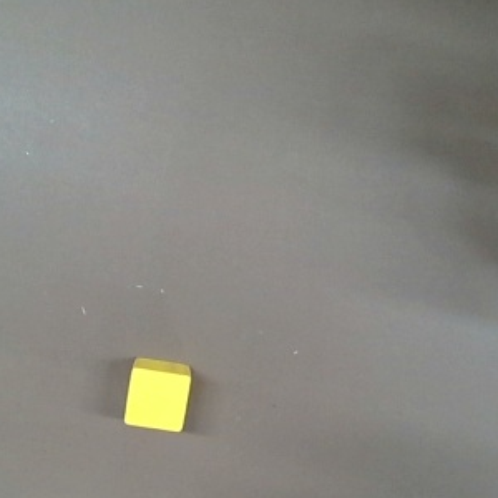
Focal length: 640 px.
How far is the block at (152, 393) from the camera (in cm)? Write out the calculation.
Physical size ≈ 5.4 cm
Edge pixels: (126, 390), (190, 399)
Size in pixels = sqrt((190 - 126)^2 + (399 - 390)^2) = 65 px
Depth = focal length * physical size / size in pixels = 640 * 5.4 / 65 = 53.2 cm
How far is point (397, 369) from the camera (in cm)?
57.6
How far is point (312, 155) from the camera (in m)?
0.546
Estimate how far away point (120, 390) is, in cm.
58.3
